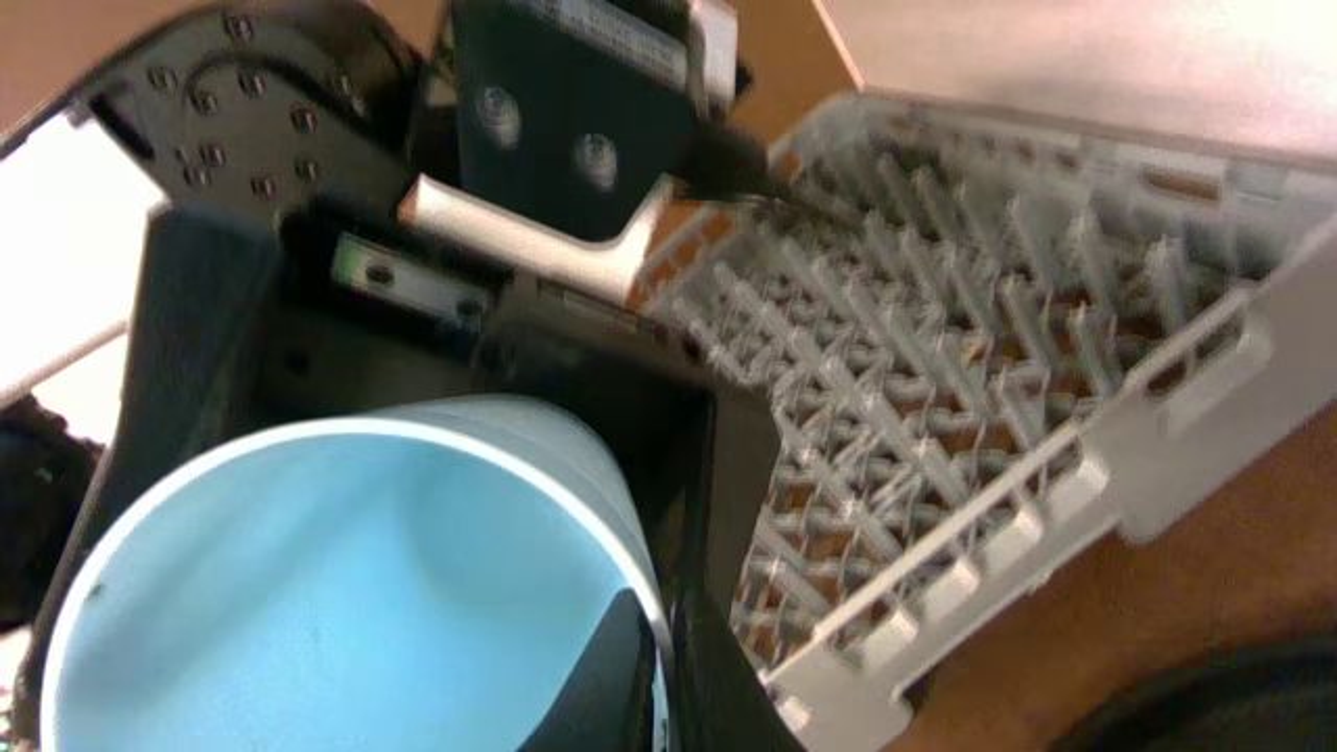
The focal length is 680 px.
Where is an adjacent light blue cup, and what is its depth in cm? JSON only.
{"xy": [341, 596], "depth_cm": 11.6}
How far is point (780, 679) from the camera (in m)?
0.33
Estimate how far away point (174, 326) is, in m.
0.10
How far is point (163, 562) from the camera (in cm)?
8.8
